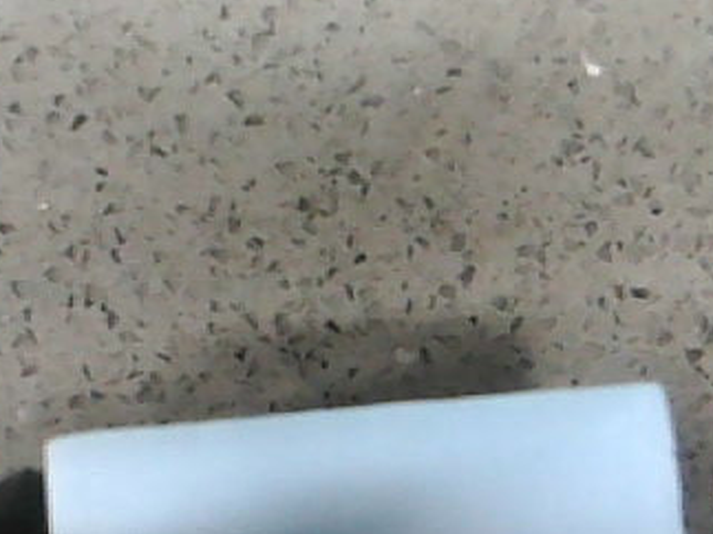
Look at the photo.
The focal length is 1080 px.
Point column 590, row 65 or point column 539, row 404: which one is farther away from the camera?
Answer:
point column 590, row 65
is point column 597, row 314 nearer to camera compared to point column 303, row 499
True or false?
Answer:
false
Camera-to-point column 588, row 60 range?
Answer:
0.171 m
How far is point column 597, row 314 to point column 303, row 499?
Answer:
0.078 m
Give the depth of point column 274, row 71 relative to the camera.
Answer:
0.169 m
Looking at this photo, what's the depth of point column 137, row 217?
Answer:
0.164 m
